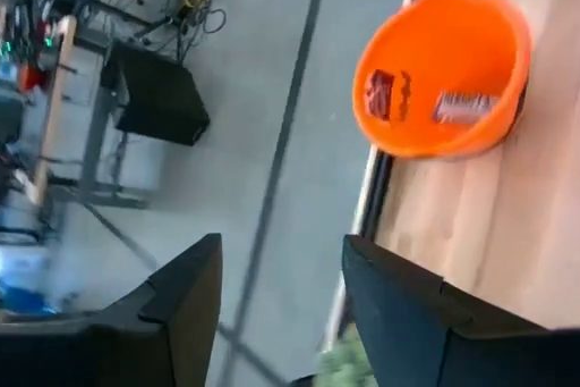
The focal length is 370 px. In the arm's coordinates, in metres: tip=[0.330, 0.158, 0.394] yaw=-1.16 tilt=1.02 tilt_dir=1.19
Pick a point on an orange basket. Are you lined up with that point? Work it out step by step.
Orange basket: pixel (442, 73)
Going straight down, the gripper lands at: (567, 282)
Offset right in the picture ≈ -0.062 m
Offset up in the picture ≈ 0.249 m
Picture right, in the arm's axes = (cos(yaw), sin(yaw)) = (cos(-1.16), sin(-1.16)) = (0.399, -0.917)
Picture up, in the arm's axes = (-sin(yaw), cos(yaw)) = (0.917, 0.399)
Move = offset right × picture right + offset up × picture up = -0.062 × (0.399, -0.917) + 0.249 × (0.917, 0.399) = (0.204, 0.156) m
New position = tip + move = (0.330, 0.158) + (0.204, 0.156) = (0.534, 0.314) m
Distance to move = √(0.204² + 0.156²) = 0.257 m
Lined up (within 0.02 m)? 0.257 ≥ 0.02, so no
